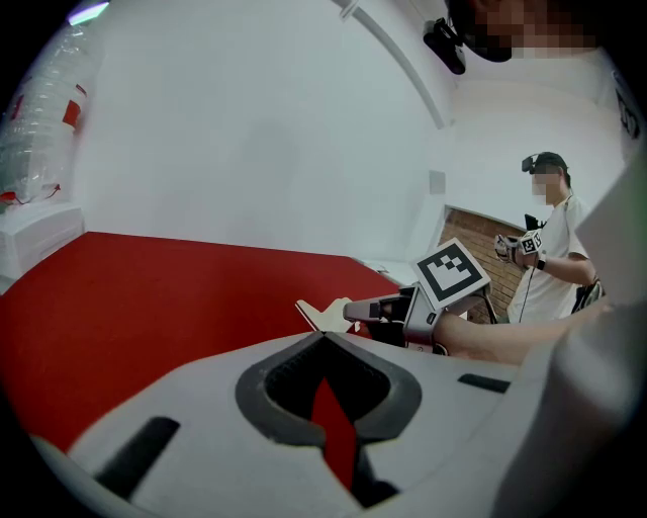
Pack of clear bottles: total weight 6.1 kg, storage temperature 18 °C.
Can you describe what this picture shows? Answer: A wide-angle view over a red tabletop shows an arm with a gripper device holding a pale object, a pack of clear bottles at the left, and a person in a white shirt and dark cap in the background.
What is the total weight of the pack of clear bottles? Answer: 6.1 kg
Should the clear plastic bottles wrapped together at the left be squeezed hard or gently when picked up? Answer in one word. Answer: Gently
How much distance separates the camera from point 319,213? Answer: 66.0 cm, roughly.
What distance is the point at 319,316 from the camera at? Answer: The camera is 26.1 cm from the point at 319,316.
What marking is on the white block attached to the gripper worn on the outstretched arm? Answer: It has a black and white square pattern that looks like a fiducial marker.
